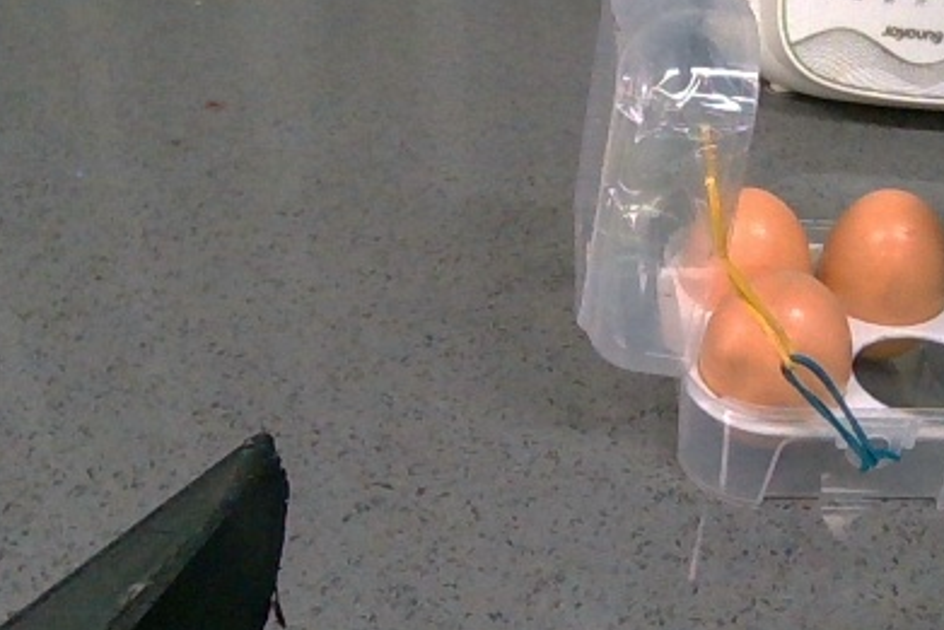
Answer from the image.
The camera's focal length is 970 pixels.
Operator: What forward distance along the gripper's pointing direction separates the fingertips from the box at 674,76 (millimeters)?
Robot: 145mm
